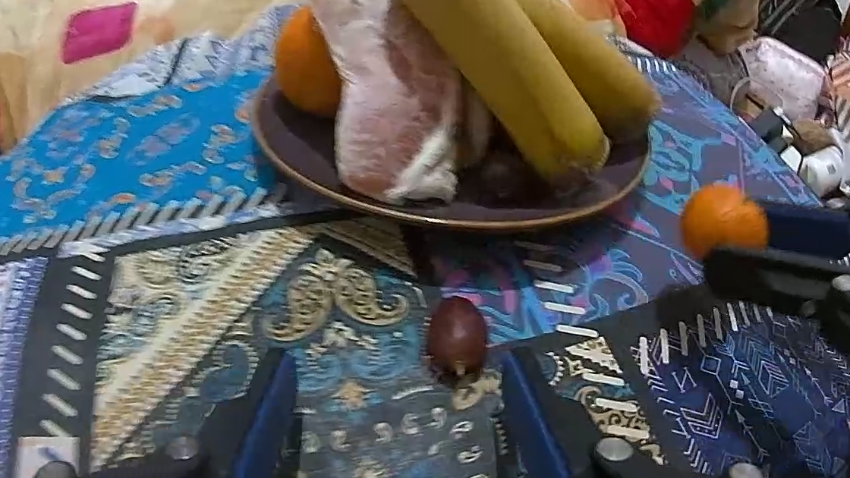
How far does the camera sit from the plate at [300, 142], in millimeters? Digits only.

205

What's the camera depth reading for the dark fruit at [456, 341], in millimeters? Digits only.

137

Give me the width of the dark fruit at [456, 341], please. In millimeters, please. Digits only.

18

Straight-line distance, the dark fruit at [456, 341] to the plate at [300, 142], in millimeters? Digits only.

119

